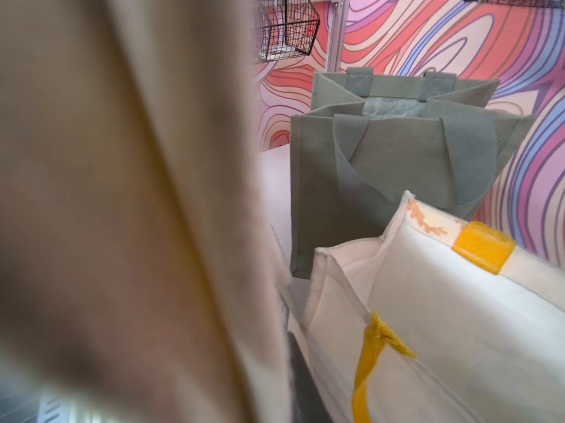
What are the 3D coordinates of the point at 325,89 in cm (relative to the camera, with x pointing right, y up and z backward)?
(6.5, 17.8, -37.7)

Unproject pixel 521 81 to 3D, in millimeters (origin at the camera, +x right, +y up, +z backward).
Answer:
(439, 224, -467)

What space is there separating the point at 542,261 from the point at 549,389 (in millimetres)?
111

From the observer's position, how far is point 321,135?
30.0 centimetres

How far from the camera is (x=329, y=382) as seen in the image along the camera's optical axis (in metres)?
0.246

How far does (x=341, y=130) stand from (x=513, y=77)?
1.430 feet

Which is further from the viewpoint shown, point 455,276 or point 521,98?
point 521,98

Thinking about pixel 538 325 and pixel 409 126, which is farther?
pixel 409 126

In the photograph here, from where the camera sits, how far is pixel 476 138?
26.6 centimetres

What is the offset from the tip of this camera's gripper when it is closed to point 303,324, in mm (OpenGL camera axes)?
(27, -69, -175)

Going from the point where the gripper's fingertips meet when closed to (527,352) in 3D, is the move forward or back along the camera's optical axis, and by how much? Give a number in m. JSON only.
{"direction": "forward", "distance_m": 0.141}

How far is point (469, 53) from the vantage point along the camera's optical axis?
1.695ft

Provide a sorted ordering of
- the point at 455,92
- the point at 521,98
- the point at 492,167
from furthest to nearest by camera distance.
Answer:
1. the point at 521,98
2. the point at 455,92
3. the point at 492,167

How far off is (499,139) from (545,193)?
1.088ft

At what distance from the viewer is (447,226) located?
0.857ft

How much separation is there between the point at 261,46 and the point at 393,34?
1.133 ft

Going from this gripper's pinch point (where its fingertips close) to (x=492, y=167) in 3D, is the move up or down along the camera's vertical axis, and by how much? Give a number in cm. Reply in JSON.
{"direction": "up", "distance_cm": 9.4}

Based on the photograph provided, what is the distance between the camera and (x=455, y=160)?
0.283m

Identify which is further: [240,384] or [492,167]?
[492,167]

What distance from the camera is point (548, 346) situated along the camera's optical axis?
22.3 cm

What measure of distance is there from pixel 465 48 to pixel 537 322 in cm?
52.8

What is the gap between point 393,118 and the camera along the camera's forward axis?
0.939ft

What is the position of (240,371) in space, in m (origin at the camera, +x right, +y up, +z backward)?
(-0.014, -0.050, -0.078)

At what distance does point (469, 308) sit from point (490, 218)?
0.411 meters

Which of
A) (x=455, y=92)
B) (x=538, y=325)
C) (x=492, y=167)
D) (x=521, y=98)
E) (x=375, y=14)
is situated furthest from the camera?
(x=375, y=14)

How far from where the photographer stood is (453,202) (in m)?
0.307

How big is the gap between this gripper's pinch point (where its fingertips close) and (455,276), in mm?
260
